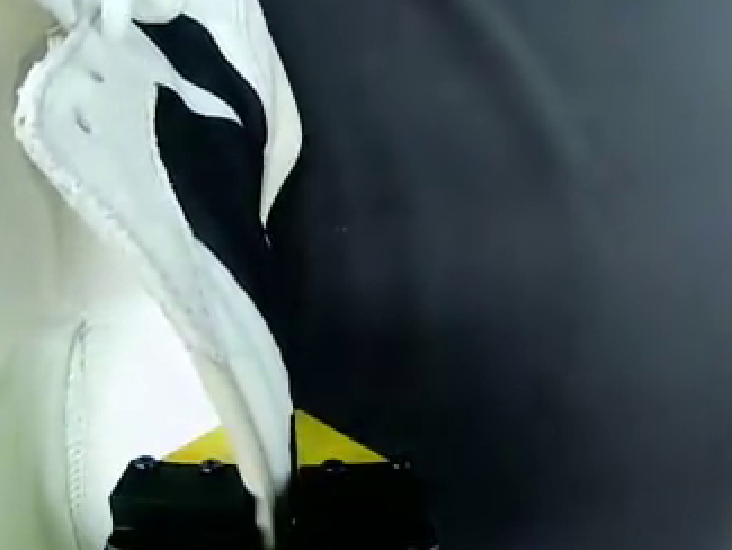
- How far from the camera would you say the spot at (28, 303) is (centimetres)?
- Approximately 12 cm.
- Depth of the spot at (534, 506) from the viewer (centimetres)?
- Maybe 17 cm.
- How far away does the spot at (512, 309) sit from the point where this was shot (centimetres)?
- Roughly 18 cm from the viewpoint.
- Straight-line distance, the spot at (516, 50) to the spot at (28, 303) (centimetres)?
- Somewhere around 23 cm.
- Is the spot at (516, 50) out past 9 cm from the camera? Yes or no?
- yes
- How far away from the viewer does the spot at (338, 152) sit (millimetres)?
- The spot at (338, 152) sits about 178 mm away.
